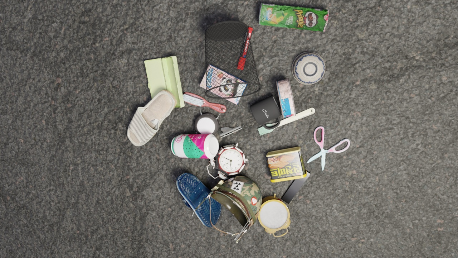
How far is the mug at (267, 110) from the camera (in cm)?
116.8
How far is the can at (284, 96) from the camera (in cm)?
111.7
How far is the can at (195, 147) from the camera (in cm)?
120.4
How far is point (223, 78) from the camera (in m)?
1.167
